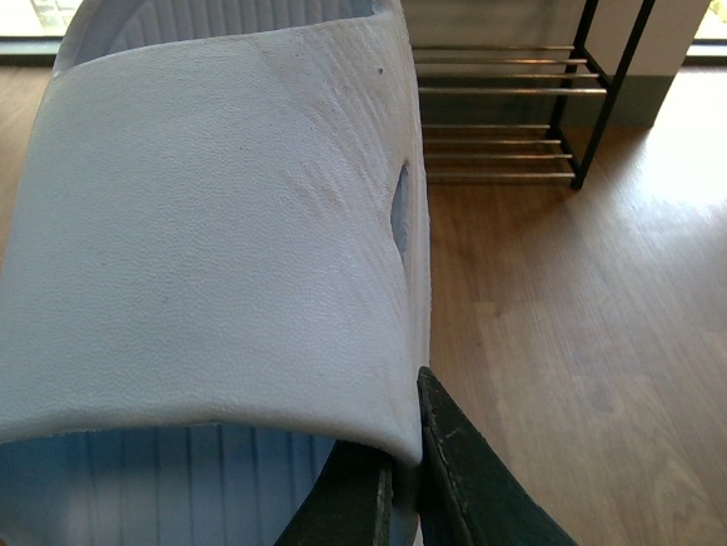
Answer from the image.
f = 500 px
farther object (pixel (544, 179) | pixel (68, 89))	Pixel (544, 179)
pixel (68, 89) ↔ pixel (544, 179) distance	89.9 cm
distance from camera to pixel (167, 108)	7.9 cm
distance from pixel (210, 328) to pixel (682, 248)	88.7 cm
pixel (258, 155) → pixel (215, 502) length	8.9 cm
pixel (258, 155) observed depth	7.4 cm
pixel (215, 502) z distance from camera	12.0 cm
